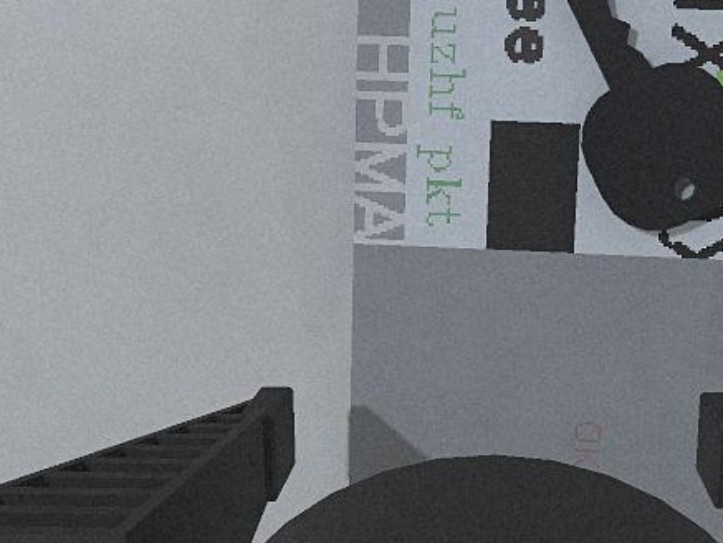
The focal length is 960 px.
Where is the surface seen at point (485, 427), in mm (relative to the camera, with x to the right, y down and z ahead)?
(24, 30, 181)

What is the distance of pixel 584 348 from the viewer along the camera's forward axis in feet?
0.576

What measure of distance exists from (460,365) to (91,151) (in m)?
0.081

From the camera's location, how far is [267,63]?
0.180m

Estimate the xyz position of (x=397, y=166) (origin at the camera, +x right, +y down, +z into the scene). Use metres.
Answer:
(0.007, -0.019, 0.177)

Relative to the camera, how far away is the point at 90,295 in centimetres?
19.3

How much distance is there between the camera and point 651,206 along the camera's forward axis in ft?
0.547

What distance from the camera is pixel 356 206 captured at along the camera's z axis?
7.06 inches

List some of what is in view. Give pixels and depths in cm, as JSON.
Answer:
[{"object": "key", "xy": [649, 116], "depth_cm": 16.4}]

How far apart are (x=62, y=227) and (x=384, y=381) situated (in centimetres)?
6.9

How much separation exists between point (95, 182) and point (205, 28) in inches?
1.43

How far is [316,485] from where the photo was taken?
19.1 centimetres

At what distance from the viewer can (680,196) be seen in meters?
0.168

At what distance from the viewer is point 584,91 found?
0.169 meters

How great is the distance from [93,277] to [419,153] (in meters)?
0.068
